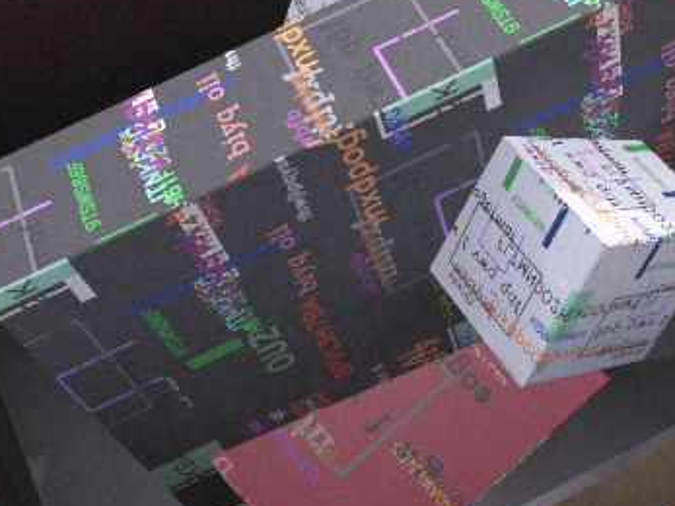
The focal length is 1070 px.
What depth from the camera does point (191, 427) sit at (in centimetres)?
43.6

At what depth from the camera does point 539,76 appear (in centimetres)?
35.6

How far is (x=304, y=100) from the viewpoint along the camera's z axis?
35.3 centimetres

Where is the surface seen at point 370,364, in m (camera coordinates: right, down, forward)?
(0.014, 0.047, 0.450)

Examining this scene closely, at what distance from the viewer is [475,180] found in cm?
38.4

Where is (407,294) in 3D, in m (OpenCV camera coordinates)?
(0.027, 0.016, 0.422)

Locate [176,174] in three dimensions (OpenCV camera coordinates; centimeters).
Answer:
(-5.2, -2.6, 34.9)

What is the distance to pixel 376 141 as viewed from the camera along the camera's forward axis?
0.35 meters

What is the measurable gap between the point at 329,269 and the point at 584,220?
9.6 cm

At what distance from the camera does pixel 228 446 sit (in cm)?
45.7

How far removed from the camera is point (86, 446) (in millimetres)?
533

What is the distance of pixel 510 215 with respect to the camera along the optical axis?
0.37m

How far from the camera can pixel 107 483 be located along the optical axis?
523mm
